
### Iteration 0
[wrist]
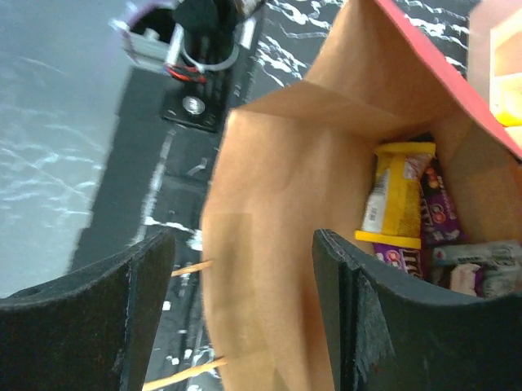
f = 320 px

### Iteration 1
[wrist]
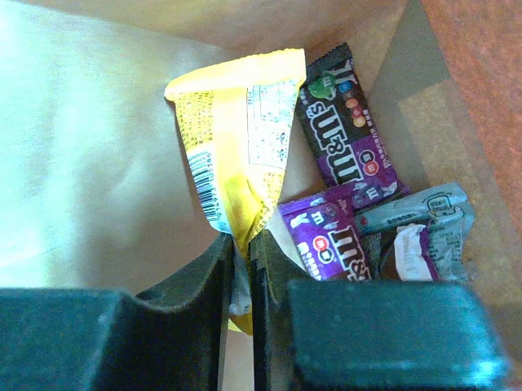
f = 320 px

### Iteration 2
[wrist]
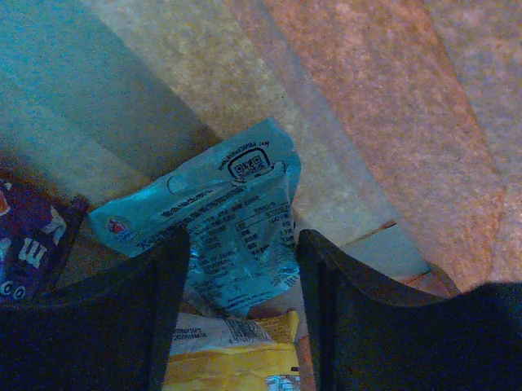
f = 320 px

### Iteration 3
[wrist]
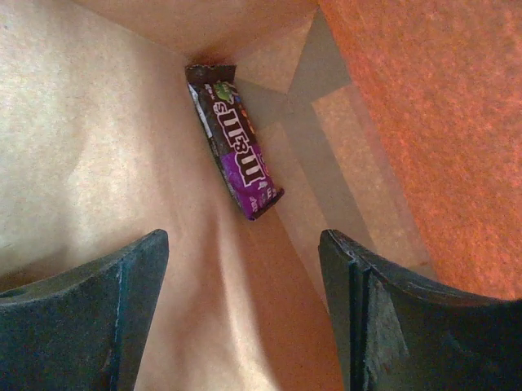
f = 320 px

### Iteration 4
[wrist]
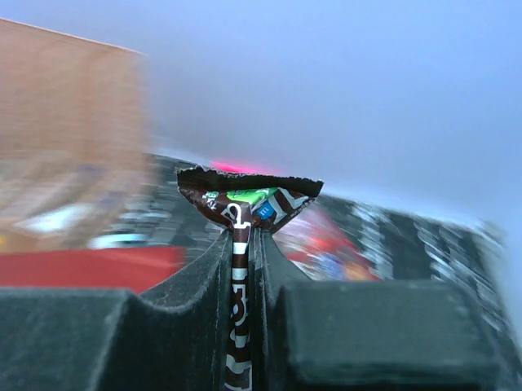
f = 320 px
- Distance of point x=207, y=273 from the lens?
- Around 8.9 cm.
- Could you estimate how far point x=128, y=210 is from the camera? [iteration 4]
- Around 60.9 cm.
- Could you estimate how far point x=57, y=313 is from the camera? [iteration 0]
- Around 6.2 cm.
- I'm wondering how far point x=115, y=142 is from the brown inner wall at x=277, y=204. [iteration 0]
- Around 18.4 cm.
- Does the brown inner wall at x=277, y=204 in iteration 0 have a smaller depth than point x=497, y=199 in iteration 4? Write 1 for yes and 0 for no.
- 1
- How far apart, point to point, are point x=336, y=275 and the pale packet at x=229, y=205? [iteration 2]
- Around 6.2 cm.
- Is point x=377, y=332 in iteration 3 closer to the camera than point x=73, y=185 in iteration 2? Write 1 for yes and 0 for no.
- 1
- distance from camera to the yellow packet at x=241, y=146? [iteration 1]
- Around 12.5 cm.
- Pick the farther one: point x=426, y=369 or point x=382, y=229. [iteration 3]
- Point x=382, y=229.
